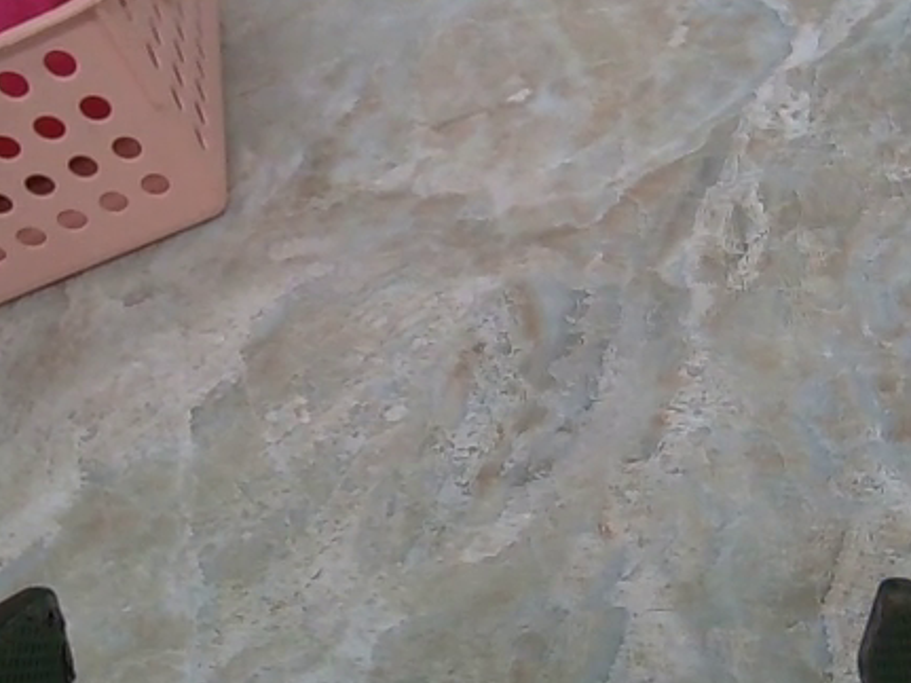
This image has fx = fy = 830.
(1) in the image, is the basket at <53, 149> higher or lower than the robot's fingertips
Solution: Higher.
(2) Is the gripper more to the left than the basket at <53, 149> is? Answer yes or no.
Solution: No.
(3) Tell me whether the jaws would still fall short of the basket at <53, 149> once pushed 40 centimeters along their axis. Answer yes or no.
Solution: No.
